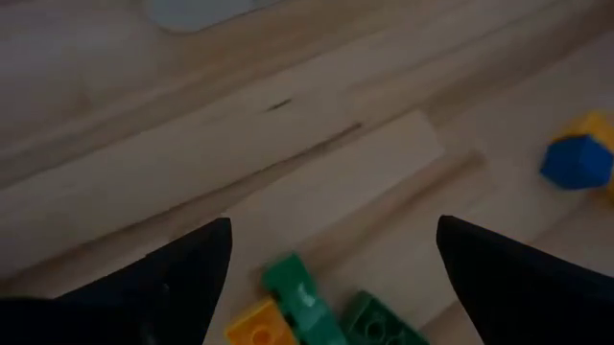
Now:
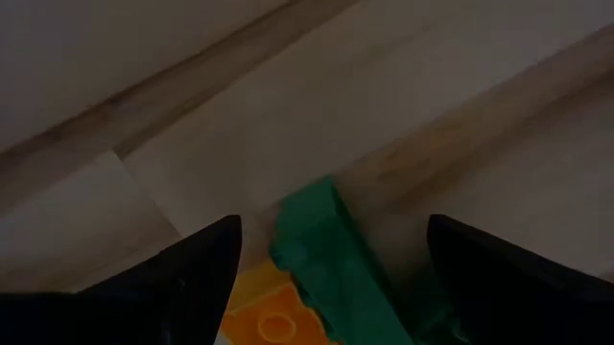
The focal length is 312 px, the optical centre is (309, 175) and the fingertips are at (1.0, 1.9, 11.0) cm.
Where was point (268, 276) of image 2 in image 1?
[255, 305]
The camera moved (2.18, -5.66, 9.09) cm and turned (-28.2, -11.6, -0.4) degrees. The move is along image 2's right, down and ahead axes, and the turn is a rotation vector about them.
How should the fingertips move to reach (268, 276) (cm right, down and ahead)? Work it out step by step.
In image 1: (255, 305)
Lens distortion: small
With the camera's turn undone = (255, 305) rotated by (28.2, 11.6, 0.4) degrees = (321, 143)
Parallax in y = 143 - 276 = -133 px
Pixels from centre = 143 - 175 = -32 px
Depth = (focal length * move down - pixels from centre * move ahead) / parallax = (312 * (-5.66) - (-32) * 9.09) / (-133) = (-1765.92 - (-290.88)) / (-133) = -1475.04 / (-133) = 11.1 cm
Right of the camera = (x - centre x) * depth / focal length = (268 - 309) * 11.1 / 312 = -1.5 cm
Down from the camera = (y - centre y) * depth / focal length = (276 - 175) * 11.1 / 312 = 3.6 cm
From the fingertips = (right, down, depth) - fingertips = (-1.5, 3.6, 11.1) - (1.0, 1.9, 11.0) = (-2.5, 1.7, 0.1) cm
Between the fingers? maybe
